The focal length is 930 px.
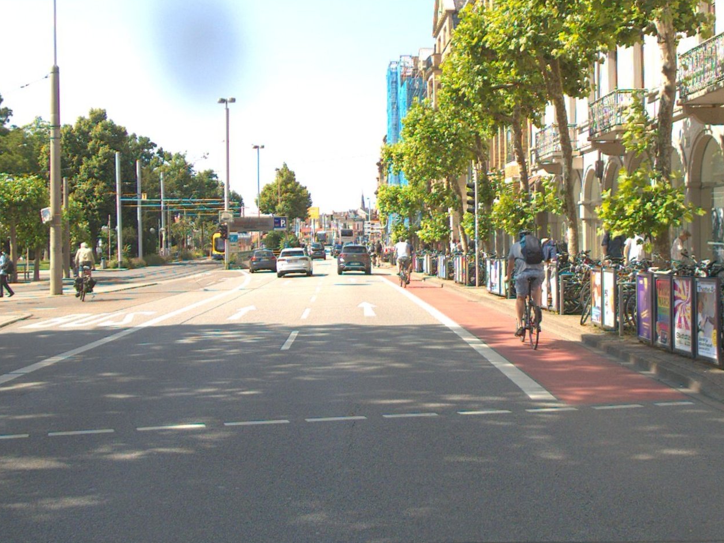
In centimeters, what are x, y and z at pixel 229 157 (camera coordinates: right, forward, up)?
(-1044, 7302, 856)

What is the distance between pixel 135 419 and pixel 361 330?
8.23m

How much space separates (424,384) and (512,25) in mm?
9894

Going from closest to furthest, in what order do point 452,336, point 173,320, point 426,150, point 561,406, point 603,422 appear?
point 603,422 < point 561,406 < point 452,336 < point 173,320 < point 426,150

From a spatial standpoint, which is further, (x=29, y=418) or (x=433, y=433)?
(x=29, y=418)

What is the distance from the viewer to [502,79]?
23730mm

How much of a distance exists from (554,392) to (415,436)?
107 inches

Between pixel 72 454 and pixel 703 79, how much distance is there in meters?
16.9

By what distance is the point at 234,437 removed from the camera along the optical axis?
7.26m

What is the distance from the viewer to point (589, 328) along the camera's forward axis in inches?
597

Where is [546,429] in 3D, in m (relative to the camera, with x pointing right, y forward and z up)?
(1.50, 7.62, -1.23)

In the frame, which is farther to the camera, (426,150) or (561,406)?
(426,150)

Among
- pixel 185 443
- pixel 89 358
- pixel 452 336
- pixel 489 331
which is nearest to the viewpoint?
pixel 185 443

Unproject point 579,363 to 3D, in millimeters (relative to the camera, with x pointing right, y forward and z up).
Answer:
(2732, 11733, -1105)

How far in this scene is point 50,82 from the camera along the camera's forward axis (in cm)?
3482

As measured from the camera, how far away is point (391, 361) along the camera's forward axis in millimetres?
11935

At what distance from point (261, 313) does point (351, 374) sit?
1059 cm

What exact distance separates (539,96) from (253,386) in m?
18.4

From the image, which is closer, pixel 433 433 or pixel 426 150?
pixel 433 433

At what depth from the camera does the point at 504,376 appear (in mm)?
10716

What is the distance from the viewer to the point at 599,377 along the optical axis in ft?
34.8

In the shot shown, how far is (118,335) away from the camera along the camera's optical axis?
54.8 feet

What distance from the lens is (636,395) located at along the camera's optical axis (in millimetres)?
9424
